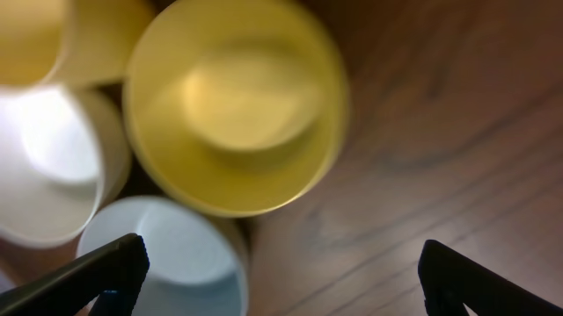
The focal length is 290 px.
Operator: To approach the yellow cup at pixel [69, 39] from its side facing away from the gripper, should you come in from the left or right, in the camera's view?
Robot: Left
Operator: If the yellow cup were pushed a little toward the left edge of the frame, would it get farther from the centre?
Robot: Yes
